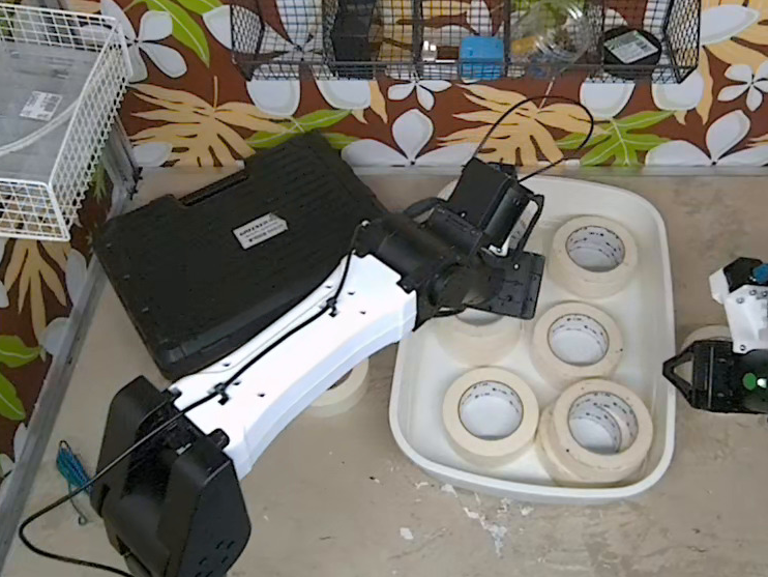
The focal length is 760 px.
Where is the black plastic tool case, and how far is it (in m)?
(277, 223), 1.068 m
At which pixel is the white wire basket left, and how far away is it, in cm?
(4, 119), 80.2 cm
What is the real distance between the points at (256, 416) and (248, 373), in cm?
3.2
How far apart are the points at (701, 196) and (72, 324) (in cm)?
98.0
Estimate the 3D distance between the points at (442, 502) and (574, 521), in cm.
15.6
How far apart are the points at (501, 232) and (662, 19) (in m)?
0.529
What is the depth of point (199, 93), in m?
1.161
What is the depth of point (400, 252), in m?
0.587
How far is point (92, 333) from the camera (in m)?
1.042
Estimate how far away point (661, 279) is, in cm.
99.5
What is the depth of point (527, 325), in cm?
101.5
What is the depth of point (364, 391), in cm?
97.4
